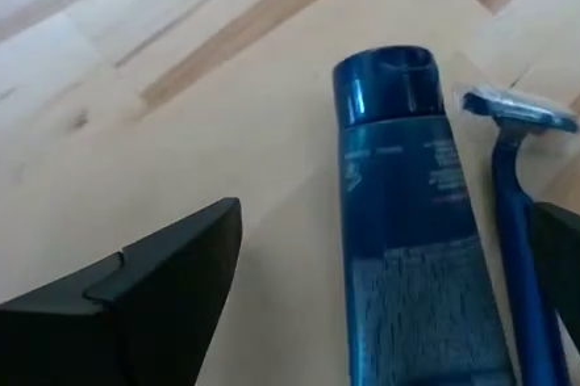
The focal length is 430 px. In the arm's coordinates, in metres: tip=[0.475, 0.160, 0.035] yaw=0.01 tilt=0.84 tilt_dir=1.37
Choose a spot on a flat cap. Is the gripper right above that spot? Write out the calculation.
Flat cap: at (388, 87)
Going straight down, the gripper lands at: (386, 227)
Offset right in the image ≈ -0.006 m
Offset up in the image ≈ 0.027 m
Image right, in the arm's axes = (cos(yaw), sin(yaw)) = (cos(0.01), sin(0.01)) = (1.000, 0.010)
Image up, in the arm's axes = (-sin(yaw), cos(yaw)) = (-0.010, 1.000)
Move = offset right · image right + offset up · image up = -0.006 · (1.000, 0.010) + 0.027 · (-0.010, 1.000) = (-0.006, 0.027) m
Target = tip + move = (0.475, 0.160) + (-0.006, 0.027) = (0.469, 0.187) m
Length of the move = √((-0.006)² + 0.027²) = 0.028 m
Lined up (within 0.02 m)? 0.028 ≥ 0.02, so no
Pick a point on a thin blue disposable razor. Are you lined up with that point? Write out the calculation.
Thin blue disposable razor: at (518, 215)
Going straight down, the gripper lands at: (386, 227)
Offset right in the image ≈ 0.038 m
Offset up in the image ≈ 0.006 m
Image right, in the arm's axes = (cos(yaw), sin(yaw)) = (cos(0.01), sin(0.01)) = (1.000, 0.010)
Image up, in the arm's axes = (-sin(yaw), cos(yaw)) = (-0.010, 1.000)
Move = offset right · image right + offset up · image up = 0.038 · (1.000, 0.010) + 0.006 · (-0.010, 1.000) = (0.038, 0.006) m
Target = tip + move = (0.475, 0.160) + (0.038, 0.006) = (0.513, 0.166) m
Length of the move = √(0.038² + 0.006²) = 0.038 m
Lined up (within 0.02 m)? 0.038 ≥ 0.02, so no
